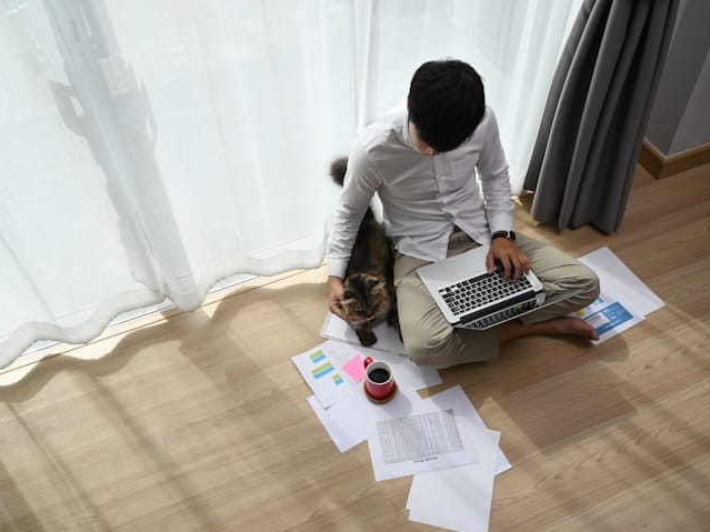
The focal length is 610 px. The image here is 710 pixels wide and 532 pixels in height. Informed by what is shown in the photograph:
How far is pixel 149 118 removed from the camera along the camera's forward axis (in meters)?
1.43

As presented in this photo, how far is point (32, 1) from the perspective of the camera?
118 centimetres

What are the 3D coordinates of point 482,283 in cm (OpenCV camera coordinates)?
(35, 5, 167)

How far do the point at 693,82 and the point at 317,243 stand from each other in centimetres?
133

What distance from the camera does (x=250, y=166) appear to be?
1.66m

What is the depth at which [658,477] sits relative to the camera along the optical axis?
1.57 meters

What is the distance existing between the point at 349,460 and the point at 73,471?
742 millimetres

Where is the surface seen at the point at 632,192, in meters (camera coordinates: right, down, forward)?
(1.01, -0.27, 2.24)

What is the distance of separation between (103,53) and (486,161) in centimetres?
102

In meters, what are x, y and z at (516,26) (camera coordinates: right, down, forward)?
(0.46, -0.69, 1.75)

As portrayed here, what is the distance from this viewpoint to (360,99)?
168 centimetres

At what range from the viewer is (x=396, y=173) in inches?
63.3

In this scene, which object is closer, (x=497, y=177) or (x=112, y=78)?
(x=112, y=78)

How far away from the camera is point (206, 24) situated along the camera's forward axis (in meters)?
1.34

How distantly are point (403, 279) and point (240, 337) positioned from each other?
543 mm

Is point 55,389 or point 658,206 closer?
point 55,389

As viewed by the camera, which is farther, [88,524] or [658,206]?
[658,206]

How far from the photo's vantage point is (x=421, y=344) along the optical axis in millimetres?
1661

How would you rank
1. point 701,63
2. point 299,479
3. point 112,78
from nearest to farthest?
point 112,78 → point 299,479 → point 701,63

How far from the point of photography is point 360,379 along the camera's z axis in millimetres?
1751

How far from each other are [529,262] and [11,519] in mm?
1554

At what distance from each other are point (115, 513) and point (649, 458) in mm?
1395

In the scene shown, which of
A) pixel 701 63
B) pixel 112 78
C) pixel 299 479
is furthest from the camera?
pixel 701 63
